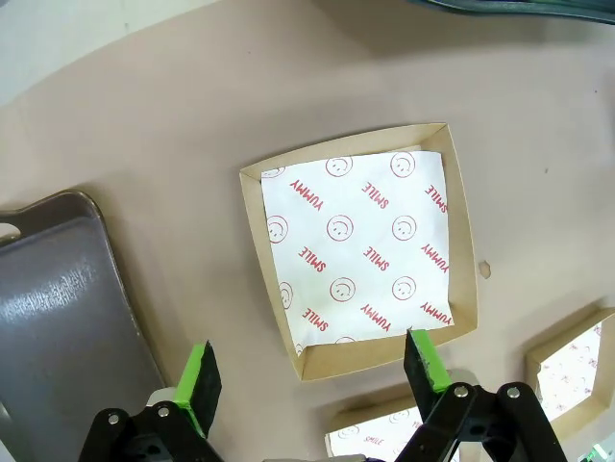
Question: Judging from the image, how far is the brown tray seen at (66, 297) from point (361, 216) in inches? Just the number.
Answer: 9.4

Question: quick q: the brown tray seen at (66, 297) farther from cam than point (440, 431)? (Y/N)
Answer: Y

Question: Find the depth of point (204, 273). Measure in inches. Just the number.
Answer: 9.3

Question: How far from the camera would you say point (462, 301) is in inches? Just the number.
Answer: 9.1

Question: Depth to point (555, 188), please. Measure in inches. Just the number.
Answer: 9.2

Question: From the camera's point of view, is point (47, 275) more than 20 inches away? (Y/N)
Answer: N

